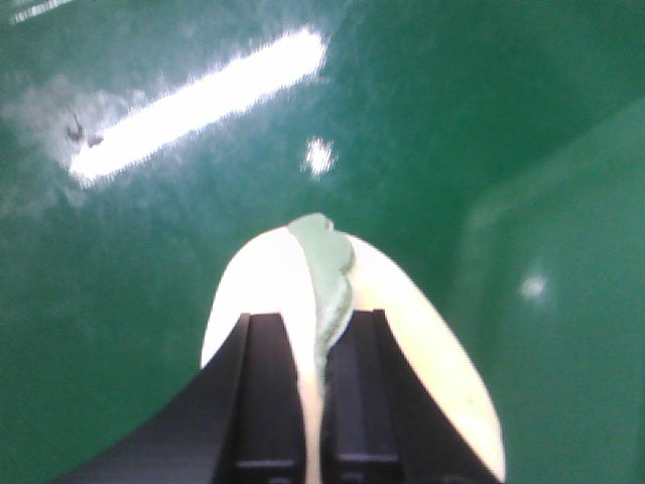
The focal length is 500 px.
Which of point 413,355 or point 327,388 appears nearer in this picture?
point 327,388

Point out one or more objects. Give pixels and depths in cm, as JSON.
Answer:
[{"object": "cream plush toy", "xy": [263, 292], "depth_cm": 11.7}, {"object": "green stem", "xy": [329, 267], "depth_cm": 11.6}]

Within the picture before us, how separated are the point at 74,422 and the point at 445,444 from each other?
0.148 meters

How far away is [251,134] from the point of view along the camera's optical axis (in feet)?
0.602

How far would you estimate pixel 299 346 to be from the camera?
0.348ft

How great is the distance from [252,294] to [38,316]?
0.090 metres

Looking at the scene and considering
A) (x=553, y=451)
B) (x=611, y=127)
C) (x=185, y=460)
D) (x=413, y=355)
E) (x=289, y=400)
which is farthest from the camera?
(x=611, y=127)

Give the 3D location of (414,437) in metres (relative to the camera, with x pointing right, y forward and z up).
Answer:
(0.014, 0.072, -0.031)

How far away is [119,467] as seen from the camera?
0.061m

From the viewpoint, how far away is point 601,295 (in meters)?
0.185

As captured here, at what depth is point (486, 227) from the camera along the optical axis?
0.185 meters

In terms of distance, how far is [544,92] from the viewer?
201 mm

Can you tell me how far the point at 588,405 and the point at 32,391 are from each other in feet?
0.641

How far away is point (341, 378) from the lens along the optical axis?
8.7cm

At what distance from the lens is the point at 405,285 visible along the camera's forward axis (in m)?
0.144

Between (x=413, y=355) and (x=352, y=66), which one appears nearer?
(x=413, y=355)

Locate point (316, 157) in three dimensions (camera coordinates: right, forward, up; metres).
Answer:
(0.001, 0.184, 0.024)

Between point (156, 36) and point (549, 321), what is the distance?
0.178 metres
